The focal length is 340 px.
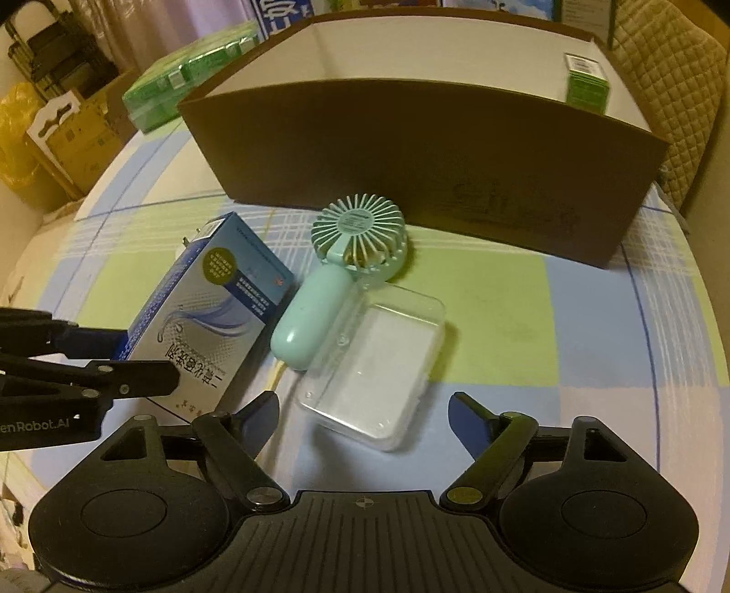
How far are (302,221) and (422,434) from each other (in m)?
0.193

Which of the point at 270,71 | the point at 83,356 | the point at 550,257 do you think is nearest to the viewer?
the point at 83,356

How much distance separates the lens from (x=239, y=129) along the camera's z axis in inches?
8.47

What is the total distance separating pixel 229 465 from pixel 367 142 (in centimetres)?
19.4

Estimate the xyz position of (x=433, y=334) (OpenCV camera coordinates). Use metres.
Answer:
(0.042, 0.011, 0.206)

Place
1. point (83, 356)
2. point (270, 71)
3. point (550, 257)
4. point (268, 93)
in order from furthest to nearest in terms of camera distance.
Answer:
point (270, 71) → point (550, 257) → point (268, 93) → point (83, 356)

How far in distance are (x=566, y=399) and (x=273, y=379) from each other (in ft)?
0.580

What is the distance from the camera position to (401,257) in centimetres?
22.0

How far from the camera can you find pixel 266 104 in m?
0.188

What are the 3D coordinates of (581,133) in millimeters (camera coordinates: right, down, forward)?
(112, -94, 131)

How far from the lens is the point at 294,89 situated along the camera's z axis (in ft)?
0.563

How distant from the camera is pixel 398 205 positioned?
0.238 meters

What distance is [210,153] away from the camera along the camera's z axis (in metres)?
0.250

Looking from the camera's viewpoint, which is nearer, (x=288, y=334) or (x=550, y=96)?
(x=288, y=334)

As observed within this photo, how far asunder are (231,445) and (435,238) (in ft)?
0.681

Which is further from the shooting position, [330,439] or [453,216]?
[453,216]

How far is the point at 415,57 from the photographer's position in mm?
322

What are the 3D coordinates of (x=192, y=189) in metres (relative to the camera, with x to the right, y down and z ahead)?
(-0.198, -0.145, 0.338)

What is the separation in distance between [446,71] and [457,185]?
247 mm

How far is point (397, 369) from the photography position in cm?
19.9

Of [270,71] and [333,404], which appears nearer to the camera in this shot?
[333,404]

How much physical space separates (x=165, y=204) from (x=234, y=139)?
0.174m

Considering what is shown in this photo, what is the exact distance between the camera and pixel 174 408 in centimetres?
16.2
